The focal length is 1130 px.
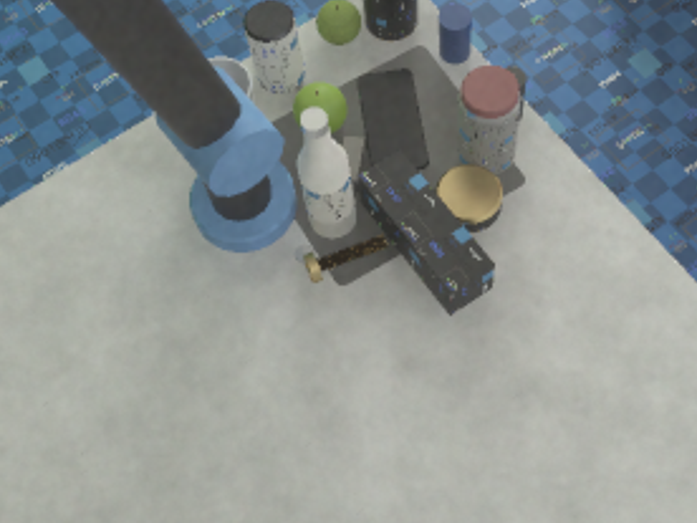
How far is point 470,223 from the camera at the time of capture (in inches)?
54.59

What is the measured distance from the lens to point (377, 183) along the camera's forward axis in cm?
137.6

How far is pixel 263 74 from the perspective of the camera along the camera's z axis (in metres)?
1.493

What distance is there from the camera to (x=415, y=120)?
1.484 m

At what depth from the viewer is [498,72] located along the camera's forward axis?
1.338 metres

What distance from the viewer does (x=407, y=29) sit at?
5.033 feet

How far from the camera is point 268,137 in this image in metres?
1.260

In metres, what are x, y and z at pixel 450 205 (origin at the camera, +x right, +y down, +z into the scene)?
(0.128, -0.070, 1.394)

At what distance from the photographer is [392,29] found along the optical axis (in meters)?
1.523

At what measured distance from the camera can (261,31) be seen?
1.425 meters
